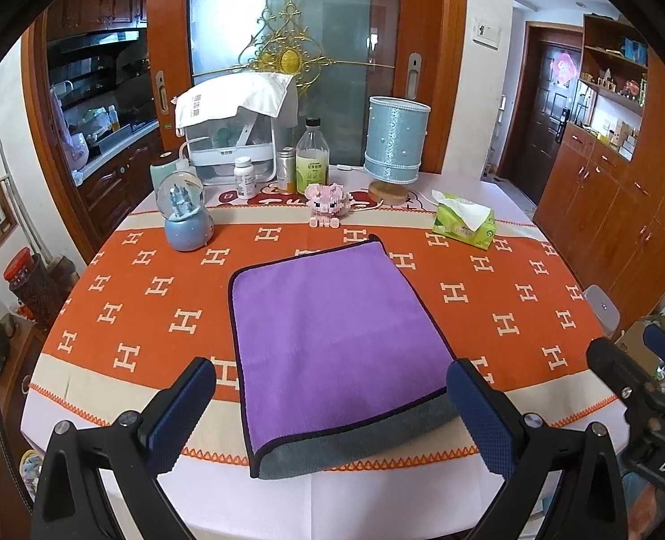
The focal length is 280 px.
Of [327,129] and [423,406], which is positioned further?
[327,129]

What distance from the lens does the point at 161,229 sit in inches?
21.89

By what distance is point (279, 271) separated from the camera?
1.492ft

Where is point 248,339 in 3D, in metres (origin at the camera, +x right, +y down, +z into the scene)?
(-0.116, 0.096, 0.360)

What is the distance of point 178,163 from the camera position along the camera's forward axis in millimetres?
537

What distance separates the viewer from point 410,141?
52.6 centimetres

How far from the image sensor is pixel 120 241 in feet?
1.715

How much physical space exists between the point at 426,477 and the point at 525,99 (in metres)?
3.604

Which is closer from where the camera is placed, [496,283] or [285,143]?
[496,283]

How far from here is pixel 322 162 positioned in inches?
22.18

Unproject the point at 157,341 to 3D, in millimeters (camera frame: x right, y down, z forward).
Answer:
(-265, 106, 348)

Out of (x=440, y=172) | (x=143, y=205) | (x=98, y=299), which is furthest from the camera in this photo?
(x=440, y=172)

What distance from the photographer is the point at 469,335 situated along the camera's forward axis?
380 mm

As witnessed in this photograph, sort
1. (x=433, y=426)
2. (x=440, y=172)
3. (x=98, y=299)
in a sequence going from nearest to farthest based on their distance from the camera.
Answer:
(x=433, y=426), (x=98, y=299), (x=440, y=172)

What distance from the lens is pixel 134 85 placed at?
4.264 ft

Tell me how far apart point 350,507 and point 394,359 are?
19.9 cm

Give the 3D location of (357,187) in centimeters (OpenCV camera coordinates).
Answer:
(6.7, -21.9, 70.5)

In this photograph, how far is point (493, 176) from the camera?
2842 mm

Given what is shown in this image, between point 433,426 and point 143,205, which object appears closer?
point 433,426

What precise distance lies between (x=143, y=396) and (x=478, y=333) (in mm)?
504

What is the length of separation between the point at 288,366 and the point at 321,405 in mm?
66

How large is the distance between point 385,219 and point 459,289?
23.4 cm

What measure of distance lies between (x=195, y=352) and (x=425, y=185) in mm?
720
